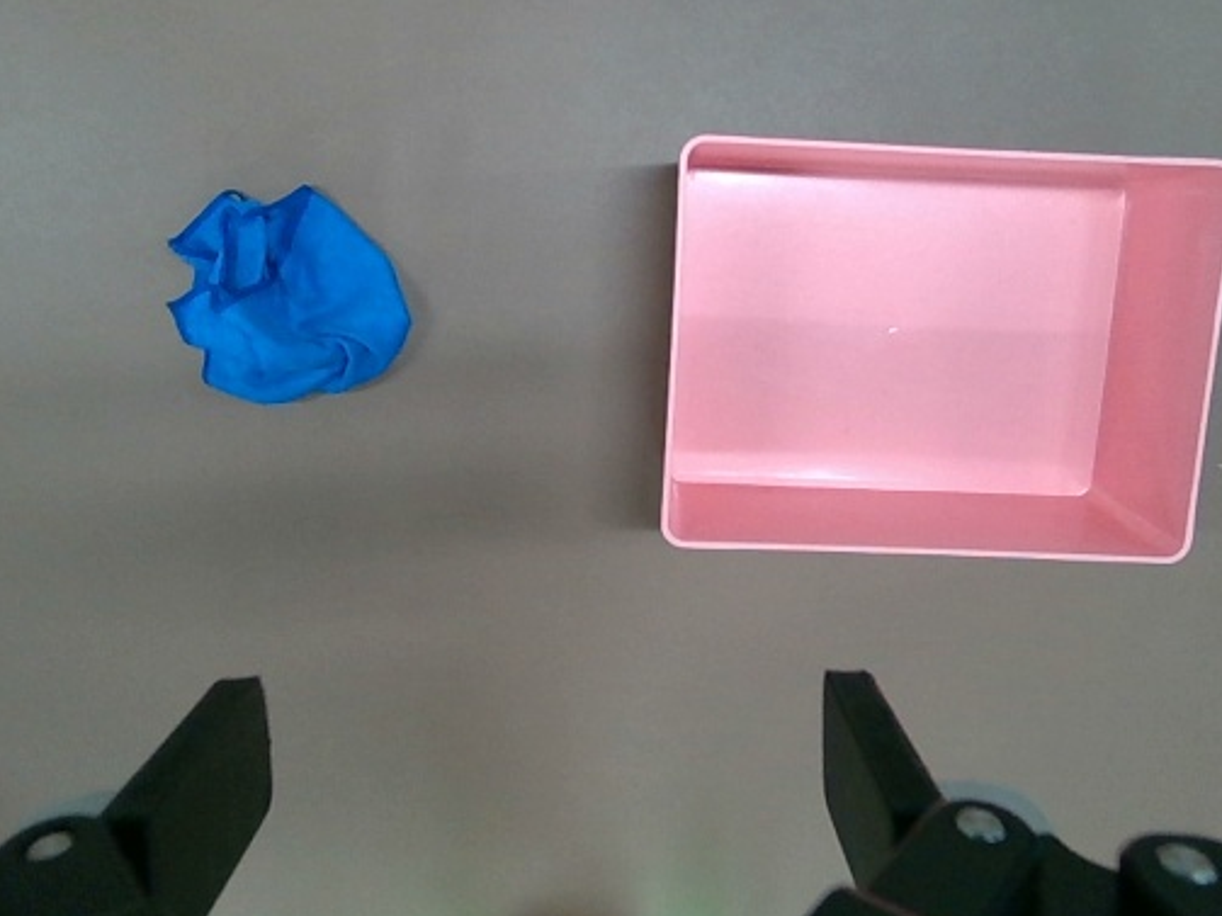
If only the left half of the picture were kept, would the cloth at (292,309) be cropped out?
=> no
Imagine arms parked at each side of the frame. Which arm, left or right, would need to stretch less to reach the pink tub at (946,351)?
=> right
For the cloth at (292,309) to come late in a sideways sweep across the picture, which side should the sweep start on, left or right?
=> right
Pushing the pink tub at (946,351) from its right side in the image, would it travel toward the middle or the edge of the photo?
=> the middle
